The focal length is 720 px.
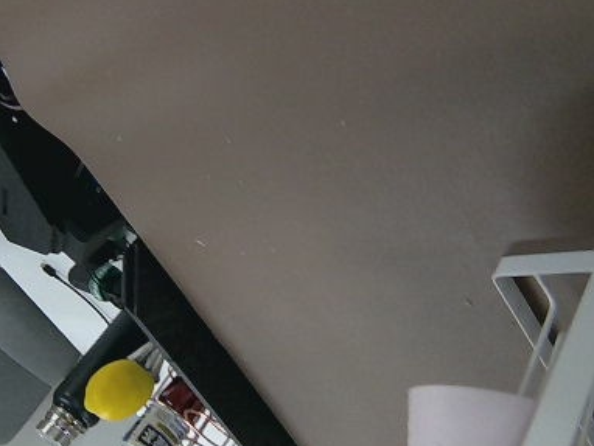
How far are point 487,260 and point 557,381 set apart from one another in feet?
0.35

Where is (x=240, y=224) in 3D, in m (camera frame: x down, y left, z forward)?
(0.001, 0.041, 0.528)

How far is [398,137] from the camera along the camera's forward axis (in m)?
0.39

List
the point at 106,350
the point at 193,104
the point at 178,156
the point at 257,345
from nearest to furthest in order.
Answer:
the point at 193,104, the point at 178,156, the point at 257,345, the point at 106,350

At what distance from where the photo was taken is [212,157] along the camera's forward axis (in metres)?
0.49

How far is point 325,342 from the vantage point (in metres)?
0.58

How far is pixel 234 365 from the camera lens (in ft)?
2.35

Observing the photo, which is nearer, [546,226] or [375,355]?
[546,226]

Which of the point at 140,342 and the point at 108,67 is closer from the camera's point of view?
the point at 108,67

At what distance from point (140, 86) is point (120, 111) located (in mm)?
40

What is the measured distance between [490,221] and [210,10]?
188mm

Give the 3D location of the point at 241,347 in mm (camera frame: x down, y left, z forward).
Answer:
(118, 52, 676)

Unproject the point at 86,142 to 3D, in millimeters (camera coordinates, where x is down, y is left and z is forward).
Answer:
(-64, 165, 558)

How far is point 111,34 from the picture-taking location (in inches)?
17.74

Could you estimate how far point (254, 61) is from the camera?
40.4 centimetres

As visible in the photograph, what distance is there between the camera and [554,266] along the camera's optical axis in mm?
384

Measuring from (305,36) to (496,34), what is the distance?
0.10m

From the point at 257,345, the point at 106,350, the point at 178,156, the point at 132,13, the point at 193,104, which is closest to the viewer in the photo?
the point at 132,13

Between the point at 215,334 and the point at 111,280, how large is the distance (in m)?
0.18

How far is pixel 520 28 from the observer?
0.31 m

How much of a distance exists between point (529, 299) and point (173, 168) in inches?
10.03

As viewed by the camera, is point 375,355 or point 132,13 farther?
point 375,355

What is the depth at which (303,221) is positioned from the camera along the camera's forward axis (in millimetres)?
484
